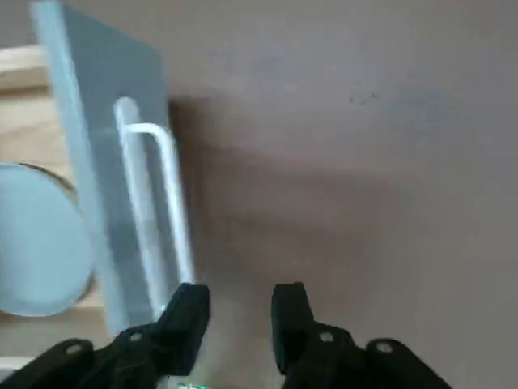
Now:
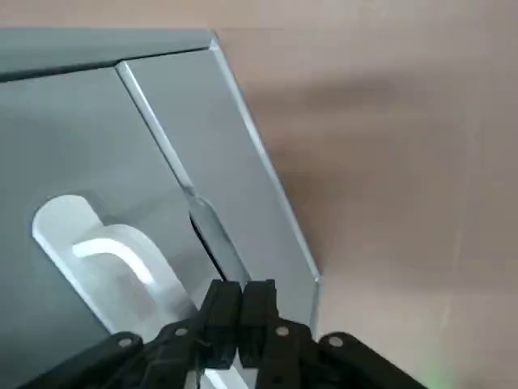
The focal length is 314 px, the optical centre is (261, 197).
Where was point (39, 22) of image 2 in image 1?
out of view
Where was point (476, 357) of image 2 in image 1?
[218, 350]
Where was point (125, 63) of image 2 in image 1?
out of view
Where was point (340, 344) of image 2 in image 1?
on the gripper
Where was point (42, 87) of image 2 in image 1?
out of view
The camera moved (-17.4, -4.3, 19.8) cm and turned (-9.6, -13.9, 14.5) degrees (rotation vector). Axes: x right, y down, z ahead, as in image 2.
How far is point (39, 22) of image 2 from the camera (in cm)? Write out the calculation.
Match in image 1: out of view, so can't triangulate
Depth by eye ≈ 37.5 cm
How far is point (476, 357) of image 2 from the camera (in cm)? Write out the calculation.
Match in image 1: (218, 350)
Lens distortion: small
Corrected for the turn = (218, 350) rotated by (9.6, 13.9, -14.5) degrees = (325, 287)
Disparity in x = 325 − 476 = -151 px
Pixels from centre = 325 − 261 = 64 px
Depth = (focal length × move right − pixels from centre × move ahead) / disparity = (314 × (-17.4) − 64 × 19.8) / (-151) = (-5463.6 − 1267.2) / (-151) = -6730.8 / (-151) = 44.6 cm
